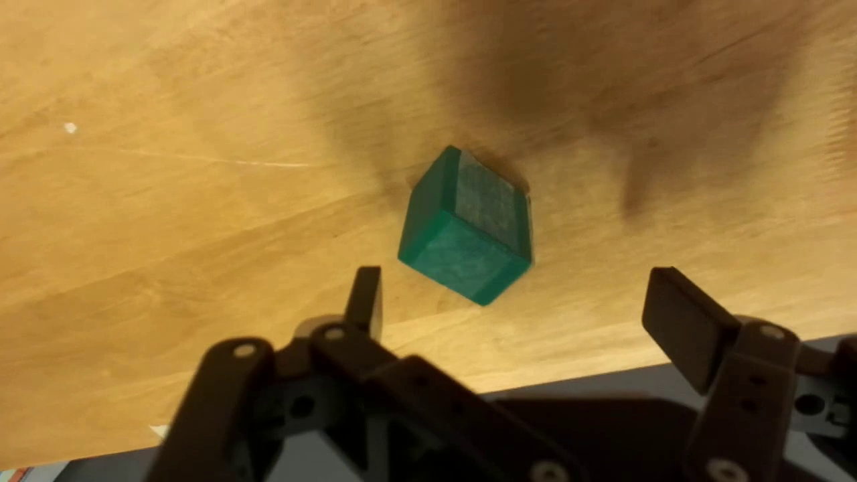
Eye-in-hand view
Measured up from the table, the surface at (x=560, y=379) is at 0cm.
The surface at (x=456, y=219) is 4cm above the table.
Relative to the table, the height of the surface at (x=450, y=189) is 3cm.
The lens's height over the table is 16cm.
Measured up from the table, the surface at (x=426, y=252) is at 4cm.
